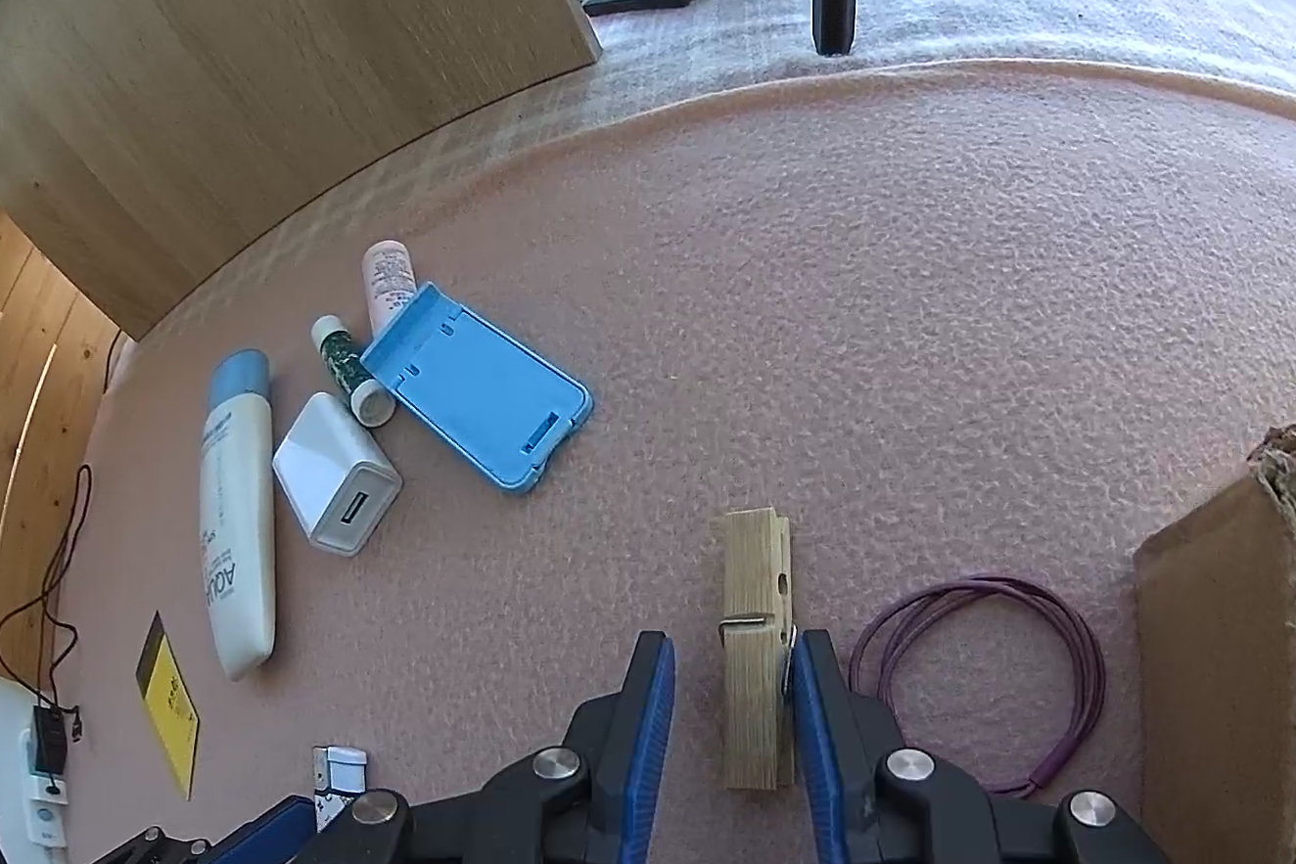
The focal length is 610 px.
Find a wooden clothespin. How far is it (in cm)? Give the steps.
Position in the image: (758, 572)
Opposite edges: (757, 509), (757, 789)
Apparent span = 789 - 509 = 280 px
True span ~ 6.0 cm
Depth = focal length * true span / apparent span = 610 * 6.0 / 280 = 13.1 cm
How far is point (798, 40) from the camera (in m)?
0.20
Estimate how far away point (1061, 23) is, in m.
0.17
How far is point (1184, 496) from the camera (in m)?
0.11
